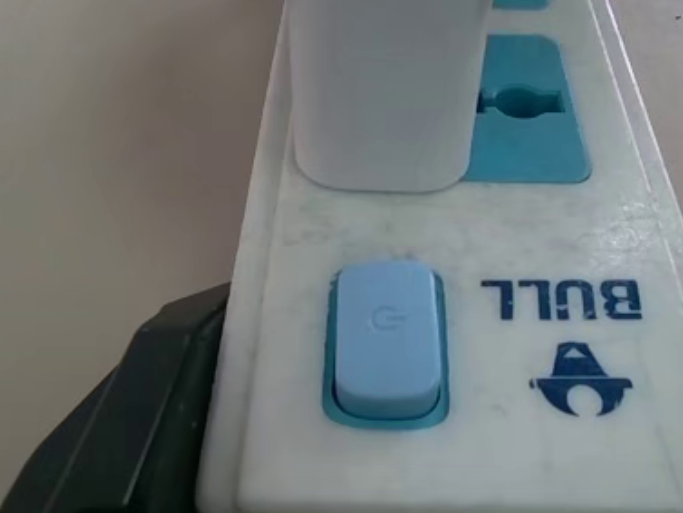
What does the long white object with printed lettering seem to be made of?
It seems to be made of hard plastic.
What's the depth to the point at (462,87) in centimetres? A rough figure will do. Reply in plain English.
That's 8 cm.
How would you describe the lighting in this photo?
Dim and soft, with a small glare on the right
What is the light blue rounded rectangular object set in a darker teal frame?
A power switch
